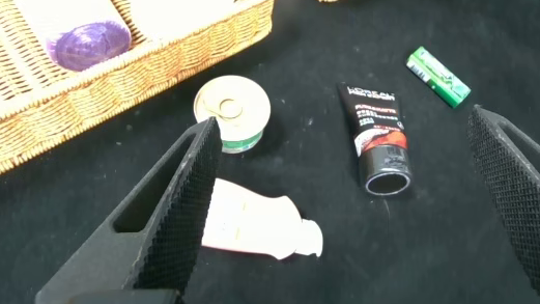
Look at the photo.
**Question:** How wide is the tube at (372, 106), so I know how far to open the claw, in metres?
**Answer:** around 0.050 metres

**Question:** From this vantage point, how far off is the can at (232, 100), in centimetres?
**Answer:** around 29.8 centimetres

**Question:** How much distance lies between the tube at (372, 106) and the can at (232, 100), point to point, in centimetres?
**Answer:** around 14.2 centimetres

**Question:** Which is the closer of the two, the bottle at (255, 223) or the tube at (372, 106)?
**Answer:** the bottle

